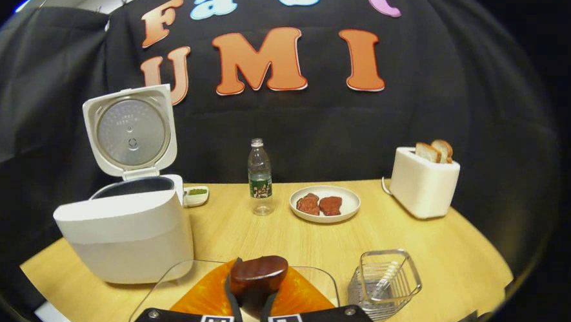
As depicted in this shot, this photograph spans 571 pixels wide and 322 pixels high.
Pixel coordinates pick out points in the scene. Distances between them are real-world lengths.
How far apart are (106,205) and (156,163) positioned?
0.264 m

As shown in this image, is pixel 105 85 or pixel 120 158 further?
pixel 105 85

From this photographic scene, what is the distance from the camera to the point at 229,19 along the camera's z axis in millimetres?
669

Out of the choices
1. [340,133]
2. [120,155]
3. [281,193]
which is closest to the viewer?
[120,155]

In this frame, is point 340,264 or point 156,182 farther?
point 156,182

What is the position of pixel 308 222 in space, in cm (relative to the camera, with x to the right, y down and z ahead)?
(6.3, 17.5, 50.8)

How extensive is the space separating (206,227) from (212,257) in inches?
5.30

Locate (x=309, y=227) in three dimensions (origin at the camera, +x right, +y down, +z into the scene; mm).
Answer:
(63, 182, 482)

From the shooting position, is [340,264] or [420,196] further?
[420,196]

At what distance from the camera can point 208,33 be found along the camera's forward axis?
27.25 inches

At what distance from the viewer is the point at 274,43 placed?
700mm

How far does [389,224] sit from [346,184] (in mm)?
301

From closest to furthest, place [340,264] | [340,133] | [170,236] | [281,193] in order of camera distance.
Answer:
1. [170,236]
2. [340,264]
3. [281,193]
4. [340,133]

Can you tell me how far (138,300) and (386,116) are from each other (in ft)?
3.237

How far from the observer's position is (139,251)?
221 mm

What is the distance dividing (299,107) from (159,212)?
670mm

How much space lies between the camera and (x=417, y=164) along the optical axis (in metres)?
0.451

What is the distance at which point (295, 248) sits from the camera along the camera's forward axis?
0.400m

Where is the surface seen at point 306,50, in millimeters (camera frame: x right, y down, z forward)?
(100, -486, 704)

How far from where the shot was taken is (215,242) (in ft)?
1.379

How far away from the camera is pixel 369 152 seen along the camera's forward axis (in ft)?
2.658

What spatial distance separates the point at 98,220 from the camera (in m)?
0.179

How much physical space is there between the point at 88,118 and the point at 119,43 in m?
0.868
